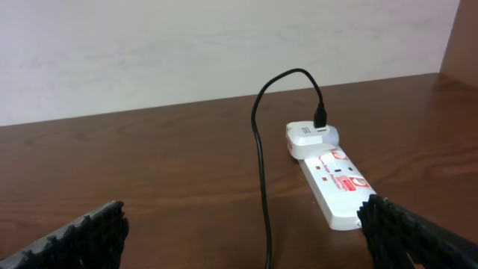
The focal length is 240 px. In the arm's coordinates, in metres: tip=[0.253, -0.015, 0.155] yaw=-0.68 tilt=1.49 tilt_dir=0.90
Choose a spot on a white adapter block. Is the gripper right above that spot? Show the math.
White adapter block: at (342, 190)
Where the gripper would land: below the image
Error right in the image ≈ 0.108 m
Error up in the image ≈ 0.148 m
Image right, in the arm's axes = (cos(yaw), sin(yaw)) = (cos(-0.68), sin(-0.68)) = (0.778, -0.629)
Image up, in the arm's axes = (-sin(yaw), cos(yaw)) = (0.629, 0.778)
Move = error right × image right + error up × image up = 0.108 × (0.778, -0.629) + 0.148 × (0.629, 0.778) = (0.177, 0.047) m
New position = tip + move = (0.253, -0.015) + (0.177, 0.047) = (0.430, 0.032) m
Length of the move = √(0.177² + 0.047²) = 0.183 m
Lined up (within 0.02 m)? 0.183 ≥ 0.02, so no
